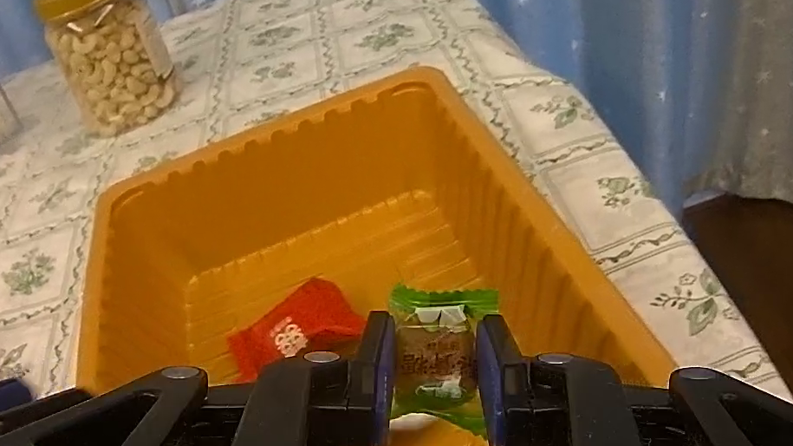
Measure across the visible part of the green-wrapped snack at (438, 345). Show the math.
True span ≈ 2.7 cm
Endpoints: (430, 415), (445, 290)
Apparent span = √((445 - 430)² + (415 - 290)²) = 126 px
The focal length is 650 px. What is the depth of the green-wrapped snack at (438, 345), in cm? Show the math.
Depth = focal length × true span / apparent span = 650 × 2.7 / 126 = 13.9 cm
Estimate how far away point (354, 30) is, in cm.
57.9
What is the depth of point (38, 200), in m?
0.47
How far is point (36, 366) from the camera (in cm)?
33.1
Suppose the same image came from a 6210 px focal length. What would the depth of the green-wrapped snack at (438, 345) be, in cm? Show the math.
Depth = focal length × true span / apparent span = 6210 × 2.7 / 126 = 133.1 cm
